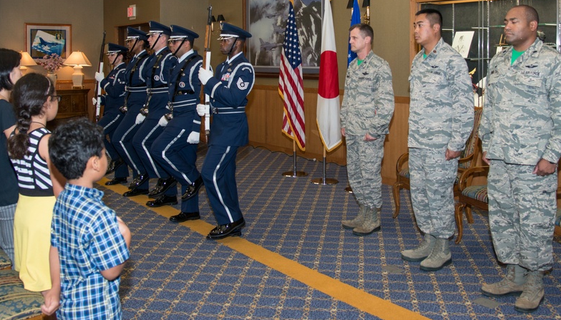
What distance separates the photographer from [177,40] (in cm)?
579

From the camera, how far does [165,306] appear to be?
364 cm

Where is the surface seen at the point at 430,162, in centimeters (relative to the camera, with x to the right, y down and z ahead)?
(102, 2, 421)

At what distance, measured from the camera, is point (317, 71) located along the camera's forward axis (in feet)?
30.3

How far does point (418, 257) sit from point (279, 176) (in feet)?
12.0

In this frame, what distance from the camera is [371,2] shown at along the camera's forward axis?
7334mm

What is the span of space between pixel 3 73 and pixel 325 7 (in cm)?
451

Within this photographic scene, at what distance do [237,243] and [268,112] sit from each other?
218 inches

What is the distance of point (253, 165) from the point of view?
8.77 m

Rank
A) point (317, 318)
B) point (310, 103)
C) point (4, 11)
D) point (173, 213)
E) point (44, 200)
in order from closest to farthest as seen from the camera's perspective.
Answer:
1. point (44, 200)
2. point (317, 318)
3. point (173, 213)
4. point (310, 103)
5. point (4, 11)

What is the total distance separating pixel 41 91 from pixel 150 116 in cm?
351

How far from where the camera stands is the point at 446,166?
419 cm

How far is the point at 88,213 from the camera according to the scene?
2.00 m

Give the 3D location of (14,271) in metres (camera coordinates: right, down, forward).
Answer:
(-1.27, 0.53, 2.90)

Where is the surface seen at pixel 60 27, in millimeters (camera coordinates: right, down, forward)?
(-4794, -2885, 13245)

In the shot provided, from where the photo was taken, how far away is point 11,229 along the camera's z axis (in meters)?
3.40

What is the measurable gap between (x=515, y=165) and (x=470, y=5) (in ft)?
10.0

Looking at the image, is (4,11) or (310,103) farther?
(4,11)

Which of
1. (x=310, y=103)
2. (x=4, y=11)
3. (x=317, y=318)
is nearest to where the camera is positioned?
(x=317, y=318)

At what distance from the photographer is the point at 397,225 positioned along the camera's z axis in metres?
5.44

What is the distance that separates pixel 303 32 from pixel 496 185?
6.08m

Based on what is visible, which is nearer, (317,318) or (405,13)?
(317,318)

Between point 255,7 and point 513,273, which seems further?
point 255,7
